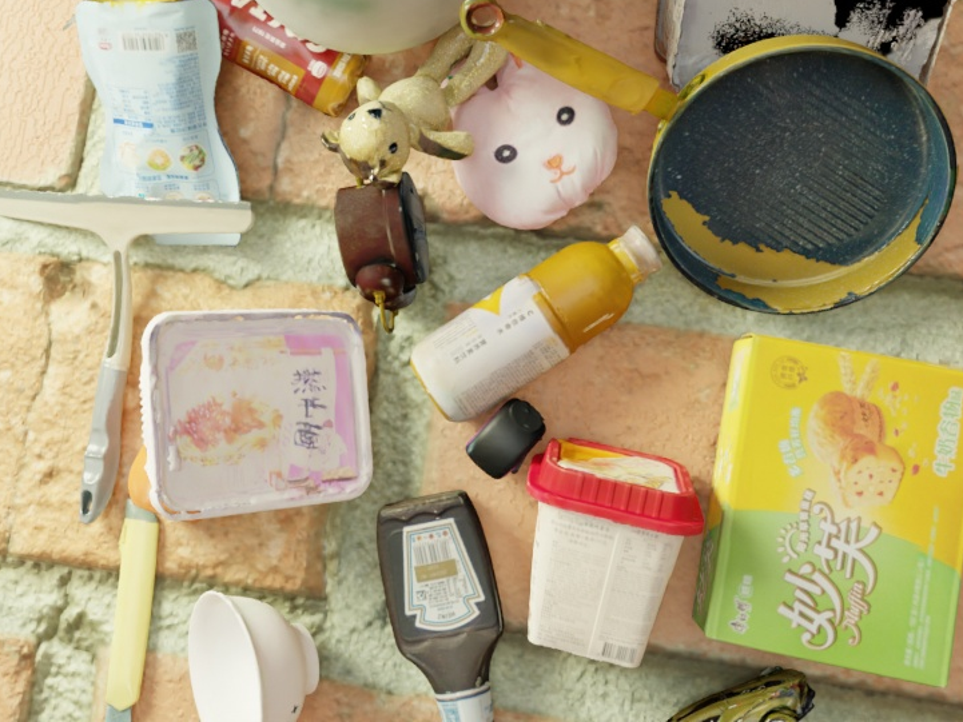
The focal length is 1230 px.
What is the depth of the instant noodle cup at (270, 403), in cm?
85.7
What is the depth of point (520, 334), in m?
0.838
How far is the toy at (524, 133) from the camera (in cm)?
90.1
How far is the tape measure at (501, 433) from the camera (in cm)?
87.0
